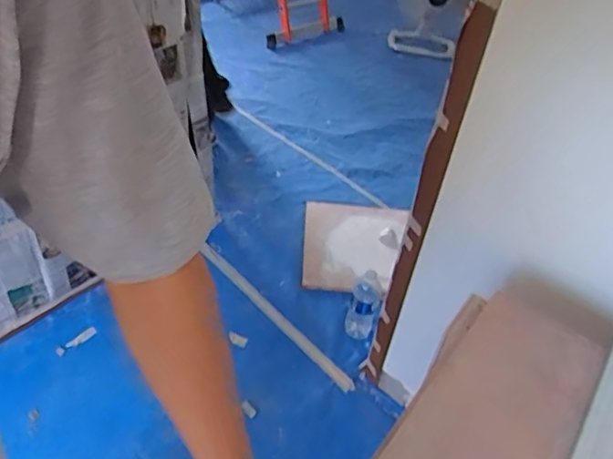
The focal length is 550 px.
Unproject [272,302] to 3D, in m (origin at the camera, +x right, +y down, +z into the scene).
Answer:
(-0.111, 0.239, 1.779)

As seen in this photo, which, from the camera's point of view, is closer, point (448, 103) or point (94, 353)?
point (448, 103)

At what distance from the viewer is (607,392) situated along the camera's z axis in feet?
2.346

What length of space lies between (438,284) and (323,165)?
123.2cm

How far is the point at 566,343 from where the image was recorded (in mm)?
770

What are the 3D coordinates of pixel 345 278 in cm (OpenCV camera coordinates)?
(13.0, 16.3, 182.9)

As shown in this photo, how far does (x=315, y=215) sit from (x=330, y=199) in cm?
12.0

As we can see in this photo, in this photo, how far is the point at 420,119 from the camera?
2814 millimetres

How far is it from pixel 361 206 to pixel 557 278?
1231 mm

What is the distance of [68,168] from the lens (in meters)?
0.315

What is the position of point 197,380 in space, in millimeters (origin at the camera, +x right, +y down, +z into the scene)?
(-89, 123, 447)

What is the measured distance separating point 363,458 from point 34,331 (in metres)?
0.985

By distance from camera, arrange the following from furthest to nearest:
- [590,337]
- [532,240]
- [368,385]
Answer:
[368,385] > [532,240] > [590,337]

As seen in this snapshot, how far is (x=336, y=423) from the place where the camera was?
1486 mm

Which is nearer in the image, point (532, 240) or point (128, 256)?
point (128, 256)

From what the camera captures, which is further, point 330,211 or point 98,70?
point 330,211

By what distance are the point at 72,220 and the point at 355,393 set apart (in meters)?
1.309

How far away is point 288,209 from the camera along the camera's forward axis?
2.197m

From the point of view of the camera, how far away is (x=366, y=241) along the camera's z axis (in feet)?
6.566

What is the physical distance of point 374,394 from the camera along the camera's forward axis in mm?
1547

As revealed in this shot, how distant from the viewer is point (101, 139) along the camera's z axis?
1.022 feet

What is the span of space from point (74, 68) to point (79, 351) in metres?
1.483

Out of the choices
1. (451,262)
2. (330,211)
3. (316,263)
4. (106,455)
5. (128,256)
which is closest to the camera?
(128,256)
